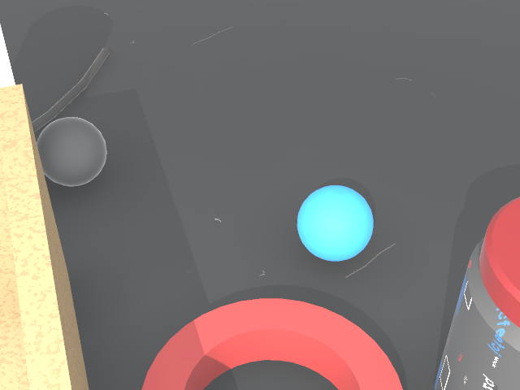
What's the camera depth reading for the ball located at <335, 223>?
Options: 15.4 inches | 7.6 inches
15.4 inches
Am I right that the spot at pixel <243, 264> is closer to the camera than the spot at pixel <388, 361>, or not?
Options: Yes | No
No
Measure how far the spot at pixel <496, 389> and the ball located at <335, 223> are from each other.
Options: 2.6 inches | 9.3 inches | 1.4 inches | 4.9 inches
4.9 inches
